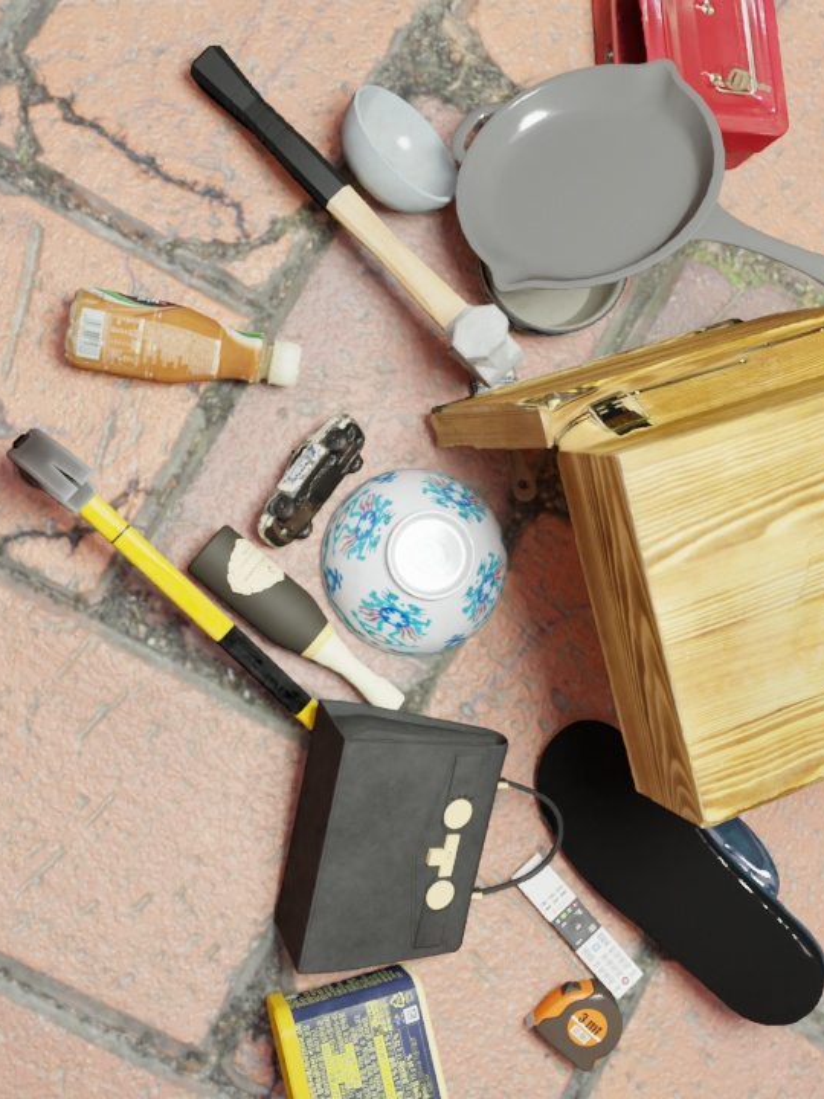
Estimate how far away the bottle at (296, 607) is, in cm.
102.6
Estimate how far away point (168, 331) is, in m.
0.991
